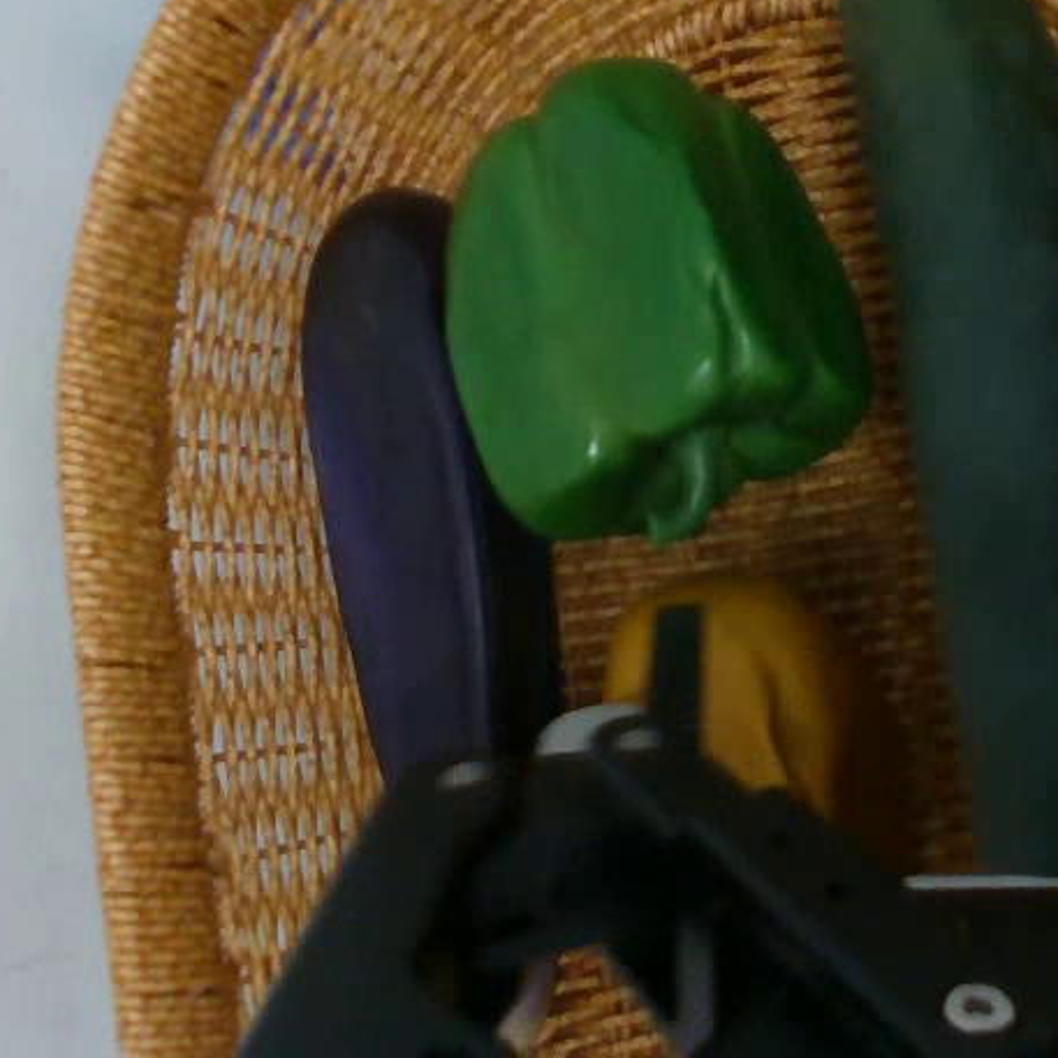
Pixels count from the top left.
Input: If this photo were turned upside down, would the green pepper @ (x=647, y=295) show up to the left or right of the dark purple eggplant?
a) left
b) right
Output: a) left
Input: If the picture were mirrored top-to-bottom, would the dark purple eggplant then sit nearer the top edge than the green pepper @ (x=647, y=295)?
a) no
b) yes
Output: b) yes
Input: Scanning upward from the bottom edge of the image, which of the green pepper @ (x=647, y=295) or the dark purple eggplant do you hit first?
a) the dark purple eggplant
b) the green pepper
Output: a) the dark purple eggplant
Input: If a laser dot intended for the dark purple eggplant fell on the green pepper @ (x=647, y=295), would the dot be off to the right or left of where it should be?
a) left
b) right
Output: b) right
